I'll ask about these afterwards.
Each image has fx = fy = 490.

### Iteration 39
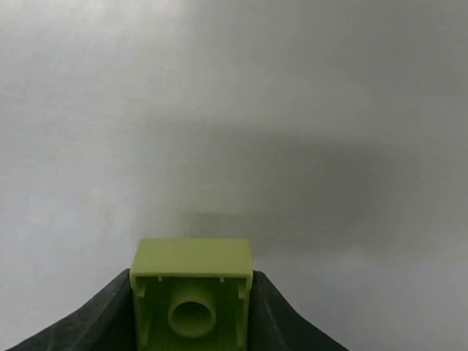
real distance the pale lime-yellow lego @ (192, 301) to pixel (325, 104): 2.9 inches

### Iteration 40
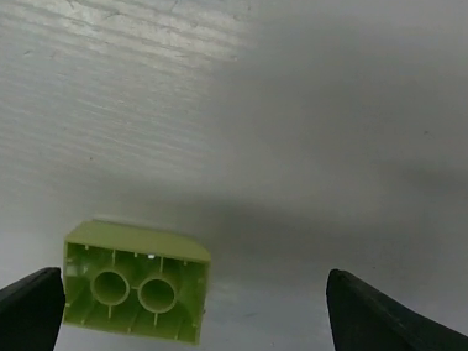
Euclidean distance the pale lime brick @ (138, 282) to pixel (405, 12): 4.7 inches
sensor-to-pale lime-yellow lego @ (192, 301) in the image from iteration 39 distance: 4.9 inches

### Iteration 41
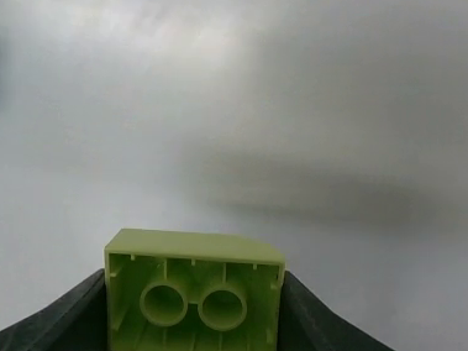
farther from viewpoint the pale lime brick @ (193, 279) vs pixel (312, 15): pixel (312, 15)
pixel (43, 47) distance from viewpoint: 7.2 inches
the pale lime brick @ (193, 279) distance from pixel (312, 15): 4.0 inches
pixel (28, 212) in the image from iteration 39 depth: 6.5 inches
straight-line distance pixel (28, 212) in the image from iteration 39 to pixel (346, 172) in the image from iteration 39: 4.3 inches
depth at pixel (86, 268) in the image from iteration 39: 6.8 inches
